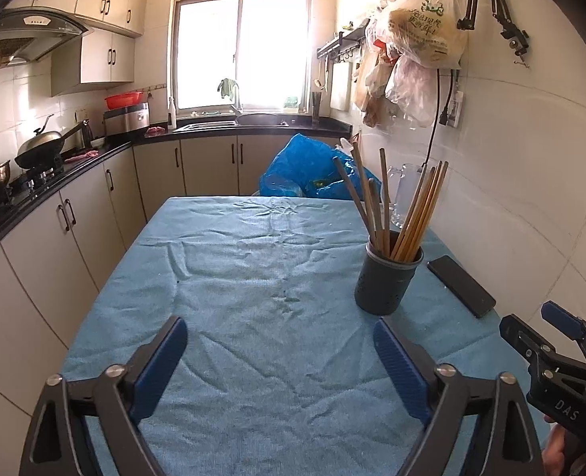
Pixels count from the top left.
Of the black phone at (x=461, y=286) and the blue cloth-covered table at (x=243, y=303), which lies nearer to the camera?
The blue cloth-covered table is closer to the camera.
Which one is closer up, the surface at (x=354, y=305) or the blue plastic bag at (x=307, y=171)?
The surface at (x=354, y=305), it seems.
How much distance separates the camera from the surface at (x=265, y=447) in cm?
16.9 centimetres, roughly.
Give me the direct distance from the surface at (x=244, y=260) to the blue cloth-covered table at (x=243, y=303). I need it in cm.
They're about 9.9 centimetres apart.
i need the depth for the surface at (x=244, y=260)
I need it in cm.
The camera is 41.6 centimetres from the surface at (x=244, y=260).
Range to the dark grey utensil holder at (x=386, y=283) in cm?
I'd estimate 30.0 centimetres.
